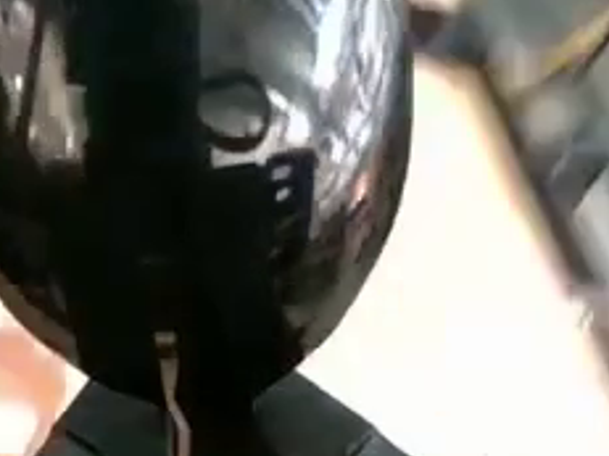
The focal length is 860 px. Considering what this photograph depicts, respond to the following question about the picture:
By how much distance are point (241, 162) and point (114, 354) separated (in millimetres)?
23

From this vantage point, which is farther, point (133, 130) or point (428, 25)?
point (428, 25)

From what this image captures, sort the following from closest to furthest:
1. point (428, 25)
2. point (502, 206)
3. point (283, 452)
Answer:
point (283, 452) → point (502, 206) → point (428, 25)

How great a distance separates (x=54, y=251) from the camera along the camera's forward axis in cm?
7.9

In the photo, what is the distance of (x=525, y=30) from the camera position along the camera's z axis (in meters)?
2.80

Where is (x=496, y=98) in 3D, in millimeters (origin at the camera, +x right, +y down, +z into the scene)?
(142, -100, 697)

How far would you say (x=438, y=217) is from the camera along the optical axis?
581mm

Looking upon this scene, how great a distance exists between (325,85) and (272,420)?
1.22 inches

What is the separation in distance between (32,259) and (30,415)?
1.022 ft

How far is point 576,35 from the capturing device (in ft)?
9.50

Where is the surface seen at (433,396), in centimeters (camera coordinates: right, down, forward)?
(6.4, 8.9, 47.4)

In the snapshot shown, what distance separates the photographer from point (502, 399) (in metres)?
0.49

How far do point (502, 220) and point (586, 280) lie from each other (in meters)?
0.06

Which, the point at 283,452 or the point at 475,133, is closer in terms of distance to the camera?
the point at 283,452

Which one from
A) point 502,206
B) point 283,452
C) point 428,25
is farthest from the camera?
point 428,25

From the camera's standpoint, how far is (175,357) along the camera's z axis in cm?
8.3

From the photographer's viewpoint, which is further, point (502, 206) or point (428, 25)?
point (428, 25)

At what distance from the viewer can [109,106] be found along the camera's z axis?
74 millimetres

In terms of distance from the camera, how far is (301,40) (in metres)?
0.08

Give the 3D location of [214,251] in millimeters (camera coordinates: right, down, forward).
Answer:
(-9, 2, 79)

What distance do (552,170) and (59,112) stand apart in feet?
1.96

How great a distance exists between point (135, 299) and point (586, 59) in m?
2.79

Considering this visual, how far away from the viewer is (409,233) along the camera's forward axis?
559mm
